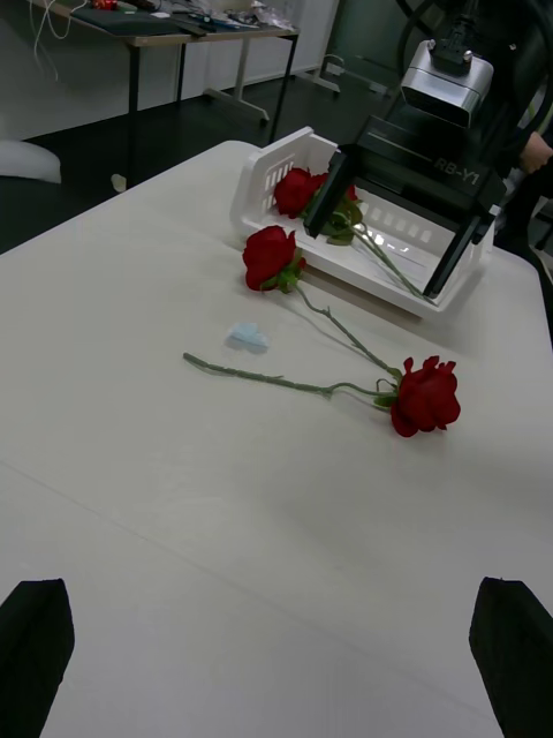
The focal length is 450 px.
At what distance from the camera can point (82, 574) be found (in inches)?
12.68

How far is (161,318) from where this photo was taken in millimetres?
535

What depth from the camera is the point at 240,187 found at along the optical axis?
2.146ft

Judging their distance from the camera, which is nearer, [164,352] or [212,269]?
[164,352]

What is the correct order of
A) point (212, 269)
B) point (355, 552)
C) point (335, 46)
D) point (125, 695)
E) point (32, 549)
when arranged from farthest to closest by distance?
point (335, 46) → point (212, 269) → point (355, 552) → point (32, 549) → point (125, 695)

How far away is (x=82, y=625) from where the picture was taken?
0.985 ft

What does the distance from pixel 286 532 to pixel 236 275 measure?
378 mm

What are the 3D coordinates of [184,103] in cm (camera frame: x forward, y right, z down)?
(347.4, -69.1, -206.4)

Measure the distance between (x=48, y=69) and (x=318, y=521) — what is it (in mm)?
2755

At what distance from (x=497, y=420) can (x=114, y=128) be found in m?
3.007

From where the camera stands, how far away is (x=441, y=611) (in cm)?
36.8

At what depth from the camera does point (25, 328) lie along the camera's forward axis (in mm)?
473

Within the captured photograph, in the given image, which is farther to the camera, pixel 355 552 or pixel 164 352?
pixel 164 352

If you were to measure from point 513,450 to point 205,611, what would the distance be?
394 millimetres

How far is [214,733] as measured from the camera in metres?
0.277

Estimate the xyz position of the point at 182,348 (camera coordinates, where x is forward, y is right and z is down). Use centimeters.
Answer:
(50.9, -10.3, -2.3)

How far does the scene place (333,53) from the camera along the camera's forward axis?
4586 mm

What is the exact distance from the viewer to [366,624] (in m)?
0.346

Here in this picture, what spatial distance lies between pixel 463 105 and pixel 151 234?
47.4 centimetres

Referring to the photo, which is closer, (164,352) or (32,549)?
(32,549)

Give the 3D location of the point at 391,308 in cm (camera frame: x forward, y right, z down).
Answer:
(67.9, 17.6, -9.1)

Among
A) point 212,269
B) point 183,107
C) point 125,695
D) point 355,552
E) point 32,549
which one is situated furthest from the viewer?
point 183,107

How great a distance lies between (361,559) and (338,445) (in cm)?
11.8
